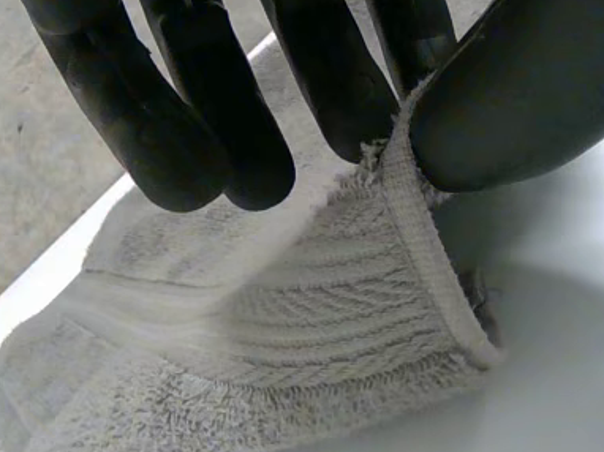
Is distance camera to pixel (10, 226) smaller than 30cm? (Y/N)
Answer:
N.
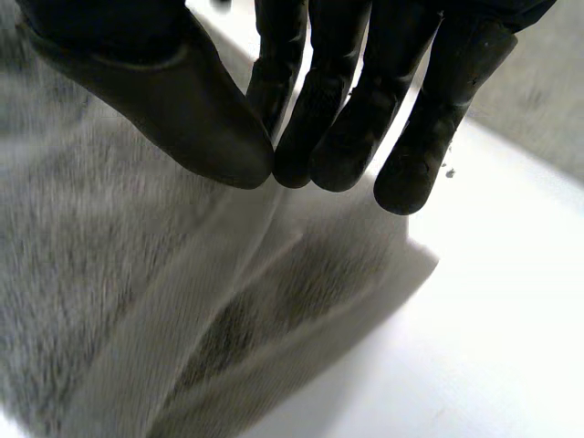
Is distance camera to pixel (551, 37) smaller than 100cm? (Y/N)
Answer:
Y.
